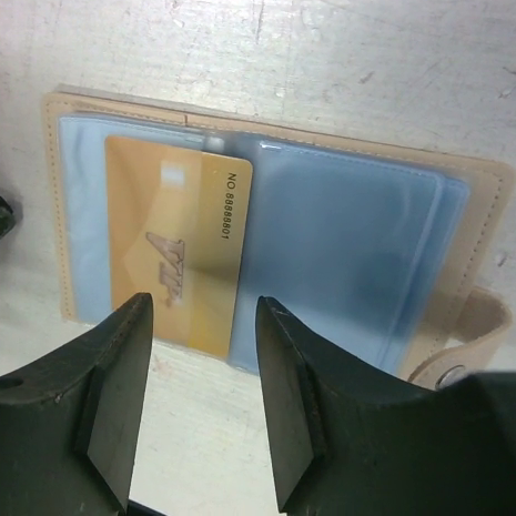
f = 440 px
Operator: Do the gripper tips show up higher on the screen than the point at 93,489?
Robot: Yes
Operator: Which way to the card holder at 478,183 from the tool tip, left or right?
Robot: Right
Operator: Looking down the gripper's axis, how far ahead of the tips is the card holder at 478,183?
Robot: Roughly 0.015 metres
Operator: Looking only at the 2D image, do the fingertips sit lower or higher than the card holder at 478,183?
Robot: Lower
